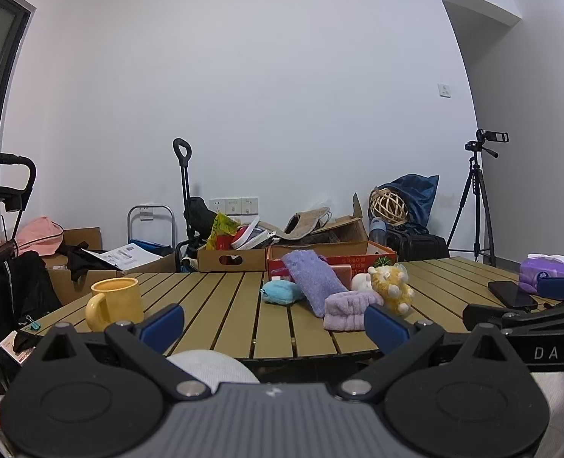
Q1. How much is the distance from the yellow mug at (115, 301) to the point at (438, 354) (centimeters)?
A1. Roughly 48.4 centimeters in a straight line.

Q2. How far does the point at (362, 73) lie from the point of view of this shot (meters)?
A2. About 1.406 meters.

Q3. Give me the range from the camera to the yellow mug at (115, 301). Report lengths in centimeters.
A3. It's roughly 41.5 centimeters from the lens.

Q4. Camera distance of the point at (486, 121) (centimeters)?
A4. The point at (486, 121) sits about 222.6 centimeters away.

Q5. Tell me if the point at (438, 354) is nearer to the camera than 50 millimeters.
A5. No

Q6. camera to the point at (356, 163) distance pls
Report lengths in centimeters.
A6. Looks like 144.5 centimeters.

